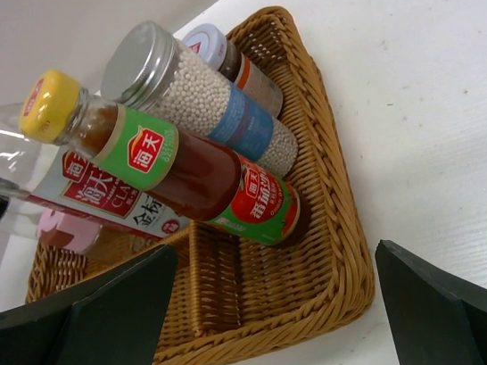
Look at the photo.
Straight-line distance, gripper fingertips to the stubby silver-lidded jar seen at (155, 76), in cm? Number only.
13.0
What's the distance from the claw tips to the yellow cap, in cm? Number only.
11.4
